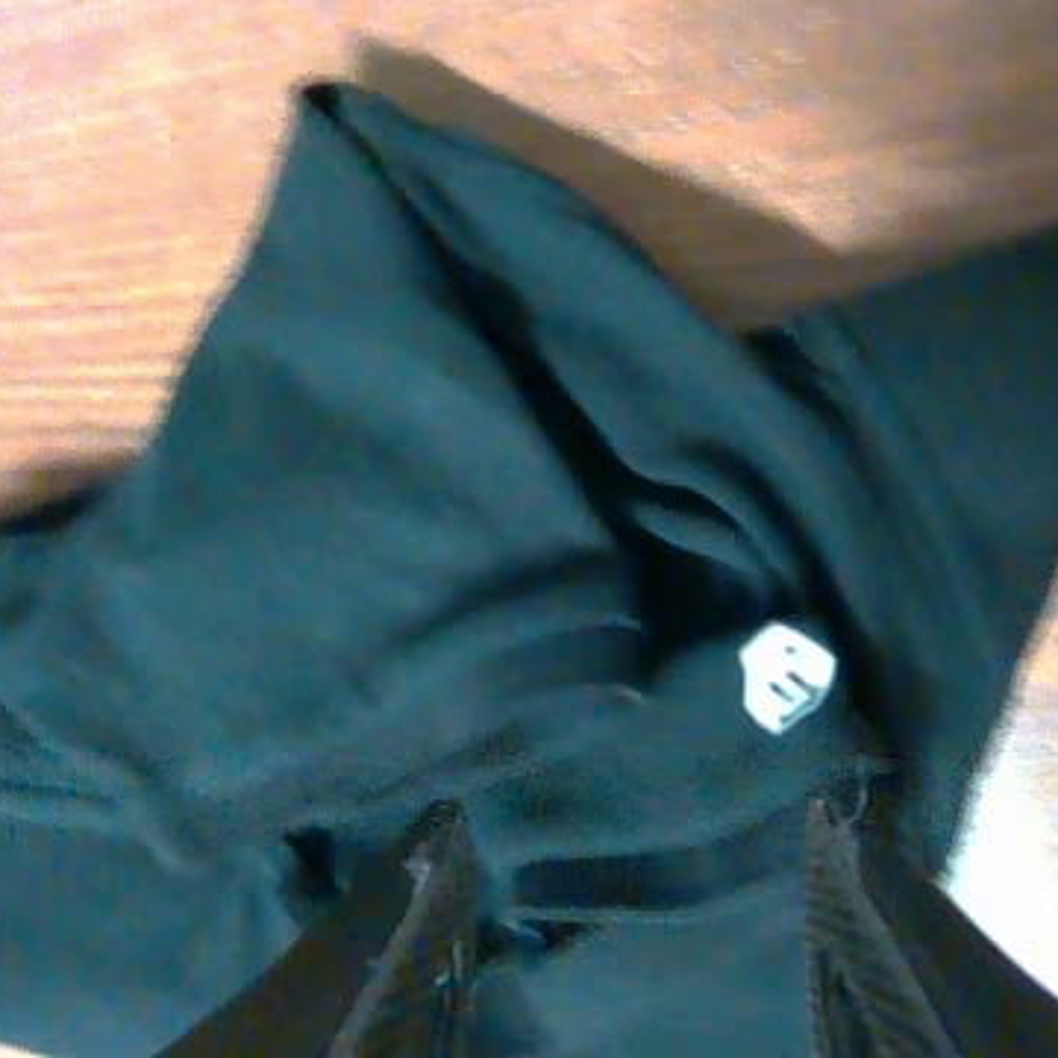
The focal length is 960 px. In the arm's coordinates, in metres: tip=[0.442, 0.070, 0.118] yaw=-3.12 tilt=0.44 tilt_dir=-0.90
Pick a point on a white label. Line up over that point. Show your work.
White label: at (789, 662)
Spot straight below the gripper: (772, 656)
Offset right in the image ≈ 0.003 m
Offset up in the image ≈ -0.001 m
Image right, in the arm's axes = (cos(yaw), sin(yaw)) = (cos(-3.12), sin(-3.12)) = (-1.000, -0.022)
Image up, in the arm's axes = (-sin(yaw), cos(yaw)) = (0.022, -1.000)
Move = offset right × image right + offset up × image up = 0.003 × (-1.000, -0.022) + (-0.001) × (0.022, -1.000) = (-0.003, 0.001) m
Target = tip + move = (0.442, 0.070) + (-0.003, 0.001) = (0.439, 0.071) m
Length of the move = √((-0.003)² + 0.001²) = 0.003 m
Lined up already (within 0.02 m)? 0.003 < 0.02, so yes
